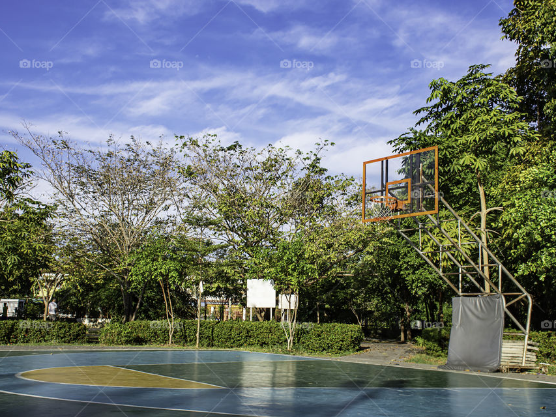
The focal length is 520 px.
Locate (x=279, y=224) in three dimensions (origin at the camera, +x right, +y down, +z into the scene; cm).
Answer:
(10, 80, 2628)

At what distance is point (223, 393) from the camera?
34.4ft

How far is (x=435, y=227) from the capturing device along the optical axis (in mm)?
19198

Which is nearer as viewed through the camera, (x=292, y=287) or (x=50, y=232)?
(x=292, y=287)

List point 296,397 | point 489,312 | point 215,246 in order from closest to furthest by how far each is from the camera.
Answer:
point 296,397
point 489,312
point 215,246

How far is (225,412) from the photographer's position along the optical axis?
8.45 m

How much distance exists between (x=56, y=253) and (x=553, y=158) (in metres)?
22.9

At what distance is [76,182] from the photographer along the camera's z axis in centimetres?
2647

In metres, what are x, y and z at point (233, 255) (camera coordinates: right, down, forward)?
(-2.17, 2.28, 25.54)

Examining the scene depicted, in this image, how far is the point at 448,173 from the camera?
1975 centimetres

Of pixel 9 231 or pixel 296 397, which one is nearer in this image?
pixel 296 397

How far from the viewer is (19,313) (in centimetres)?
3348

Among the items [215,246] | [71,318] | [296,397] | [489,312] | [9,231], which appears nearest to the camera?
[296,397]

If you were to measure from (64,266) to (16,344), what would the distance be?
226 inches

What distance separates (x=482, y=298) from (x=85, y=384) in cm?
1173

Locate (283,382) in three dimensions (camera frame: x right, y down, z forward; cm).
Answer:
(14, 419, 1258)

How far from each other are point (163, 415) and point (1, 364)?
9.39 metres

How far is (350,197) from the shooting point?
26.5 meters

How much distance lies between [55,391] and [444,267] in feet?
53.3

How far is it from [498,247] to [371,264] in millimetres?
8413

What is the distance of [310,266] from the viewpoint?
21.7 metres

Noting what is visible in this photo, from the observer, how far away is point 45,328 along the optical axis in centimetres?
2273

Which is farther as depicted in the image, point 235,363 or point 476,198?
point 476,198
